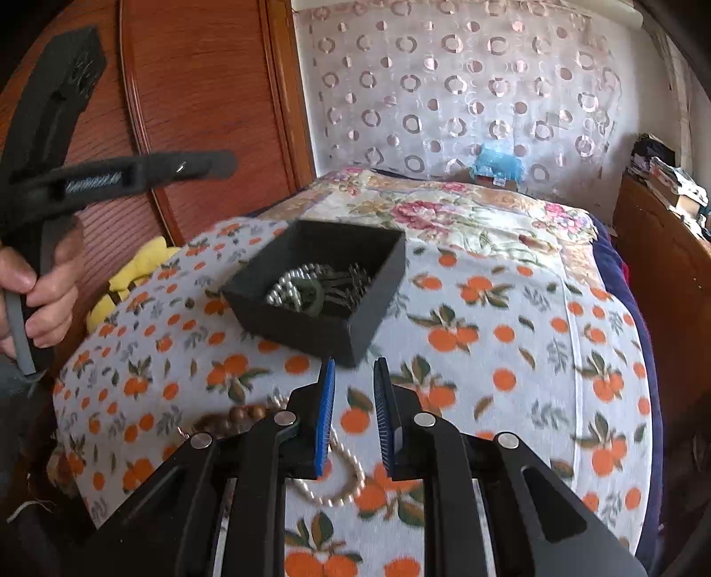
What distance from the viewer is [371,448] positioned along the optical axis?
166 mm

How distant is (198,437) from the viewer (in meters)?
0.063

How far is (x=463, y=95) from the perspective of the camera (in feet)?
4.460

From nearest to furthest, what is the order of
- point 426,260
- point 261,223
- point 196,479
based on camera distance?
point 196,479 < point 426,260 < point 261,223

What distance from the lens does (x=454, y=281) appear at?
0.912 feet

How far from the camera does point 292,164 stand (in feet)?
4.192

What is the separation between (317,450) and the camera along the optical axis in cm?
7.0

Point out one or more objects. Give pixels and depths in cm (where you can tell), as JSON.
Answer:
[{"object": "wooden wall panel", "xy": [200, 111], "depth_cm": 72.5}, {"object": "white pearl necklace", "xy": [284, 284]}, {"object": "green bangle", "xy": [313, 300]}, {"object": "black open box", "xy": [306, 331], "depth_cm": 20.1}, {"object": "brown bead bracelet", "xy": [235, 415]}]

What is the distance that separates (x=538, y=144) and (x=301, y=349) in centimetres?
201.3

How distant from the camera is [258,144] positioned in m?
1.049

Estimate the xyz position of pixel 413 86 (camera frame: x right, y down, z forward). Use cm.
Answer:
(41.3, -149.3, 145.9)

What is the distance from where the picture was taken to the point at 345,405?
192mm

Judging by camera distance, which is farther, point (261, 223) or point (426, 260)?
point (261, 223)

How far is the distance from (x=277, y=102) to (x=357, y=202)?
0.655m

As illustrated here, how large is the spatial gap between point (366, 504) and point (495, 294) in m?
0.226

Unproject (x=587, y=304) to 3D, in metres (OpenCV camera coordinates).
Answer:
(0.262, 0.005, 0.224)

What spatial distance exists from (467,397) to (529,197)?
1255mm

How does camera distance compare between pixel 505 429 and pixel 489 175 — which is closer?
pixel 505 429
